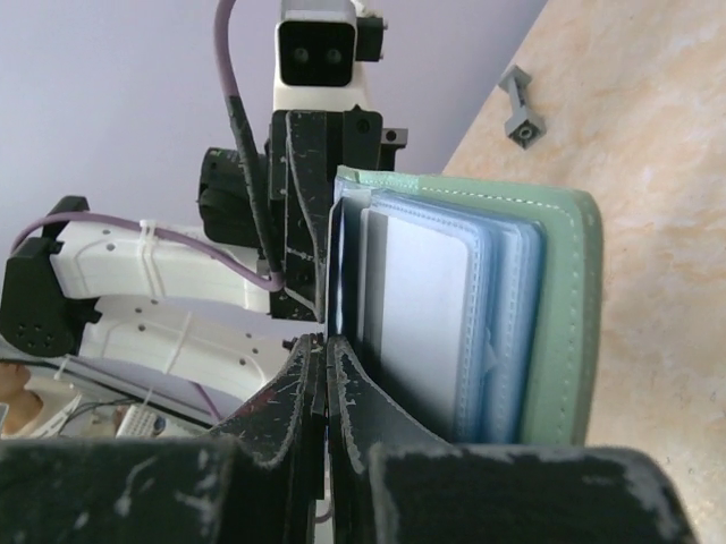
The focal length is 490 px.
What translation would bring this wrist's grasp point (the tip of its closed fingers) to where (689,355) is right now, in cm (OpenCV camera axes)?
(22.4, 3.3, 17.9)

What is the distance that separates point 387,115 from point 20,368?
2.299 feet

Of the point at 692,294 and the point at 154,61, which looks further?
the point at 154,61

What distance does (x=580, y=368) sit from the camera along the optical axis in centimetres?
7.9

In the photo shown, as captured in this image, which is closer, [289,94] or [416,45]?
[289,94]

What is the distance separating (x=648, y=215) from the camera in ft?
1.328

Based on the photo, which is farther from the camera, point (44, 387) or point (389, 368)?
point (44, 387)

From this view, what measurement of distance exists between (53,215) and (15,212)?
0.367m

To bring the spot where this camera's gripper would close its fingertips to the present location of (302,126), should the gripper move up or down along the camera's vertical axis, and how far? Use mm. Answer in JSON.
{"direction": "up", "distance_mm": 99}

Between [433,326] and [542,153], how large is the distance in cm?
52.1

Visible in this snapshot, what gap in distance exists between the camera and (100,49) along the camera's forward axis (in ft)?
2.117

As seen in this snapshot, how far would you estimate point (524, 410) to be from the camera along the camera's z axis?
85 millimetres

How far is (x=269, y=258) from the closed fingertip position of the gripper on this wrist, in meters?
0.142

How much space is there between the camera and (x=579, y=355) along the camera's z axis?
7.9 cm

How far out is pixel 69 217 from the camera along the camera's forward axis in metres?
0.404

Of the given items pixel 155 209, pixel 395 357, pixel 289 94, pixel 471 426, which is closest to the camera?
pixel 471 426

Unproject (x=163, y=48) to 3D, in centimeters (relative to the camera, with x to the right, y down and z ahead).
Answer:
(-27.8, -31.2, 66.6)

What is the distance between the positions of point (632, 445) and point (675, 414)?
0.034 m

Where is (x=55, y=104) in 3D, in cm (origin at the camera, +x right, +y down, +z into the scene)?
(-42.5, -23.1, 65.1)

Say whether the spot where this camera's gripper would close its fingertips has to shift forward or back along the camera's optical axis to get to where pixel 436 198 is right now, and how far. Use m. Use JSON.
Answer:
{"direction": "back", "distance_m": 0.031}

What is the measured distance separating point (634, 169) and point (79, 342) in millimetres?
519

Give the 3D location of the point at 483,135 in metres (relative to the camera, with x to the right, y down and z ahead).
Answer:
(0.171, -0.195, 0.708)

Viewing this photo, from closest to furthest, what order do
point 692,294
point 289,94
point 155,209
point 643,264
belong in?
point 289,94 → point 692,294 → point 643,264 → point 155,209

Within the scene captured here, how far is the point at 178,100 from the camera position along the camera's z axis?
691 mm

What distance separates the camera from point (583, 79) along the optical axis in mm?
565

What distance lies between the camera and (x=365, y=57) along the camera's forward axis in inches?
10.76

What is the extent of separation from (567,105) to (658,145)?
0.528ft
